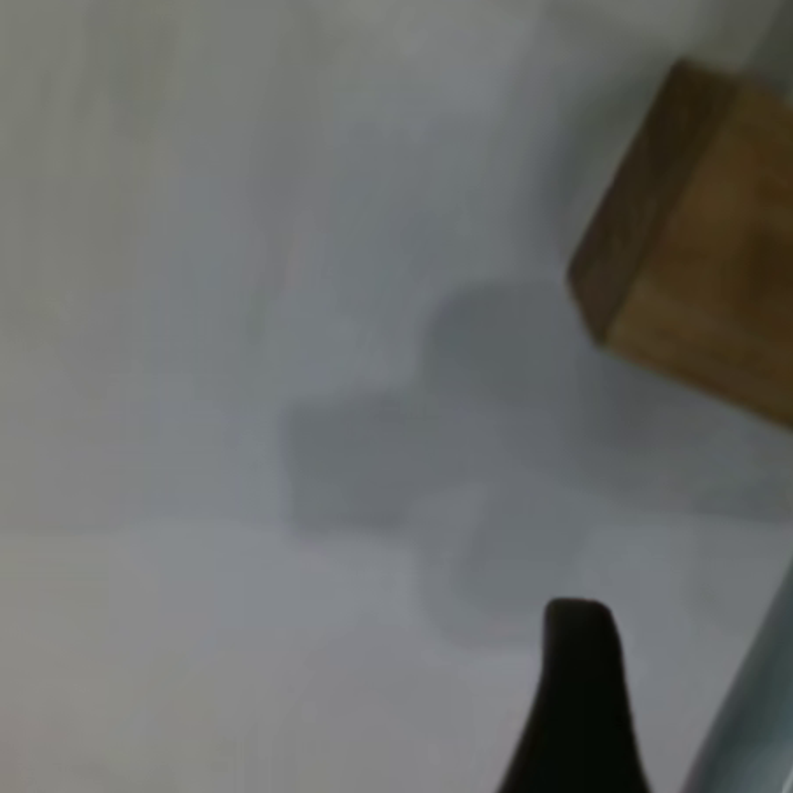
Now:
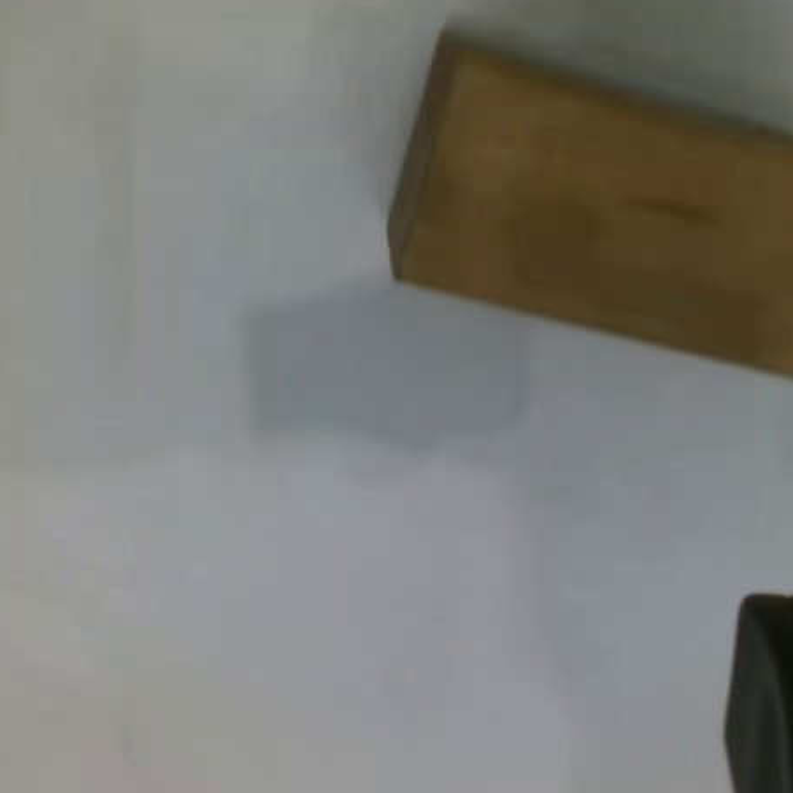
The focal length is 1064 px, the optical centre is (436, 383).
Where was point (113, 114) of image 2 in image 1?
[282, 104]
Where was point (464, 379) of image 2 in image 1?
[617, 463]
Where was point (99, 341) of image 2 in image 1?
[214, 359]
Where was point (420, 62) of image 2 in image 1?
[642, 94]
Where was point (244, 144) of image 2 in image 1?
[423, 160]
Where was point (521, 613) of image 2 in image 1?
hidden
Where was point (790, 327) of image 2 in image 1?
out of view
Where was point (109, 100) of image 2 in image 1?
[281, 87]
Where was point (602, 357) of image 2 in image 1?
[780, 461]
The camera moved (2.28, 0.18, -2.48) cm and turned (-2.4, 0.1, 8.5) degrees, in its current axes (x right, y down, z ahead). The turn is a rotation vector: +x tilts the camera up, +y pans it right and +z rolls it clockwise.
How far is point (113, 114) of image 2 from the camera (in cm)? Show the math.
Match in image 1: (282, 104)
Lens distortion: small
With the camera's turn undone = (282, 104) rotated by (2.4, -0.1, -8.5) degrees = (235, 82)
Shift in x = 235 - 113 = 122 px
Pixels from centre = 235 - 436 = -201 px
Depth = (focal length * move right - pixels from centre * move ahead) / shift = (1064 * 2.28 - (-201) * (-2.48)) / 122 = (2425.92 - 498.48) / 122 = 1927.44 / 122 = 15.8 cm
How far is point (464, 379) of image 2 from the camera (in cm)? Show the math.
Match in image 1: (617, 463)
Lens distortion: small
With the camera's turn undone = (617, 463) rotated by (2.4, -0.1, -8.5) degrees = (621, 391)
Shift in x = 621 - 464 = 157 px
Pixels from centre = 621 - 436 = 185 px
Depth = (focal length * move right - pixels from centre * move ahead) / shift = (1064 * 2.28 - 185 * (-2.48)) / 157 = (2425.92 - (-458.8)) / 157 = 2884.72 / 157 = 18.4 cm
